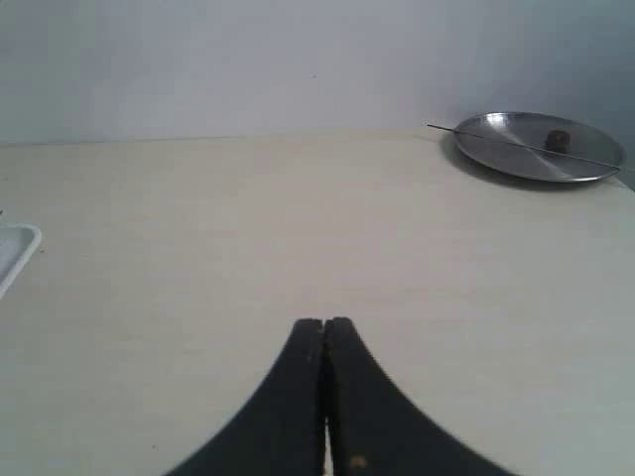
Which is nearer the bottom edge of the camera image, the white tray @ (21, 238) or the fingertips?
the fingertips

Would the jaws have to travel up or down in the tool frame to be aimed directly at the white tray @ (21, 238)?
down

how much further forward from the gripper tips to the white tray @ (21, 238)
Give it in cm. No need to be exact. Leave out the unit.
33

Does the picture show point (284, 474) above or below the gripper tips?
below

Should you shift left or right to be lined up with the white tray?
left

